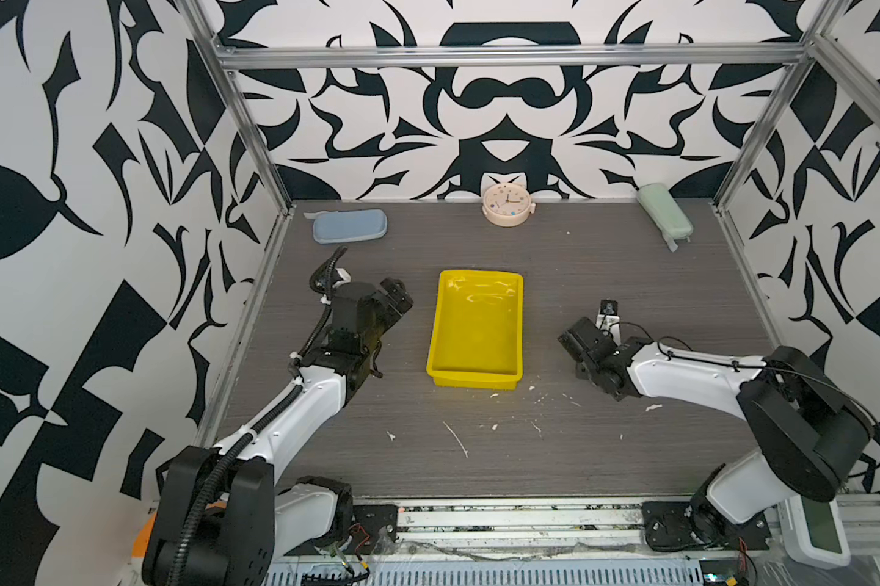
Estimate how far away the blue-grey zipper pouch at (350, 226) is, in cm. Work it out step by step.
Real size ~ 19.0 cm
Edge pixels: (312, 227), (387, 225)
Size in the image = sqrt((387 - 312)**2 + (227 - 225)**2) = 75 px
Focal length ~ 460 px
Depth = focal length * real size / size in the image = 460 * 19.0 / 75 = 116.5 cm
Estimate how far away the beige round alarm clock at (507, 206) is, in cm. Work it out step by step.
Real size ~ 13.0 cm
Edge pixels: (490, 189), (524, 223)
Size in the image = sqrt((524 - 490)**2 + (223 - 189)**2) = 48 px
Depth = focal length * real size / size in the image = 460 * 13.0 / 48 = 124.6 cm
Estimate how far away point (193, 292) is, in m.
0.913
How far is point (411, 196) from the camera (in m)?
1.283
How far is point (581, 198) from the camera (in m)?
1.279
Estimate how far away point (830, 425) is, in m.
0.470
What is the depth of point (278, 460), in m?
0.483
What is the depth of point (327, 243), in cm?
114.0
